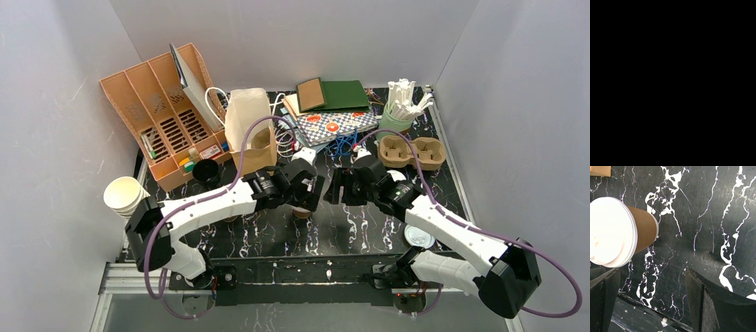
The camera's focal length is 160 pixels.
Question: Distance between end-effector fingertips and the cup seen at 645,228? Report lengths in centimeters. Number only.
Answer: 8.8

